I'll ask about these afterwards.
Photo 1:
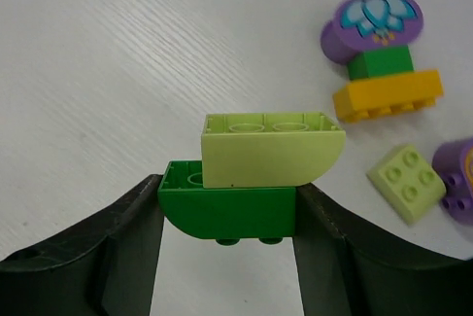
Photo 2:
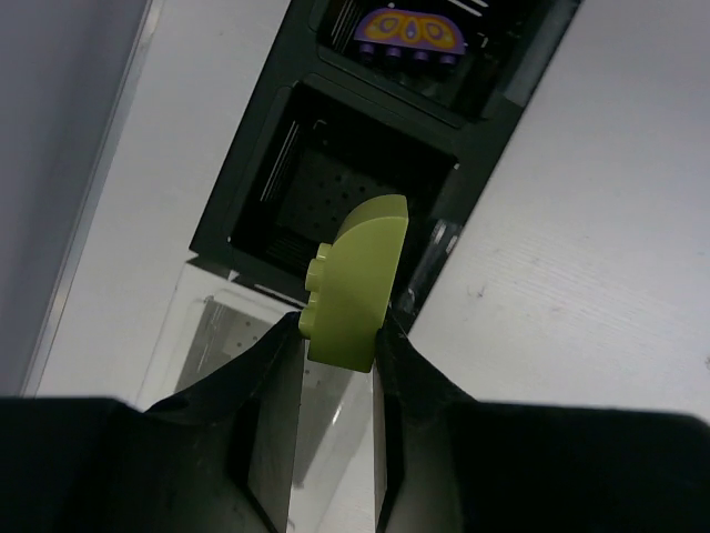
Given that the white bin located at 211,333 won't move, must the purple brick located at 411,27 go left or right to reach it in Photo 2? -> left
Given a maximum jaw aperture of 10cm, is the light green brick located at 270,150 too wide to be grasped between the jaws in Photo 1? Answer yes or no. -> no
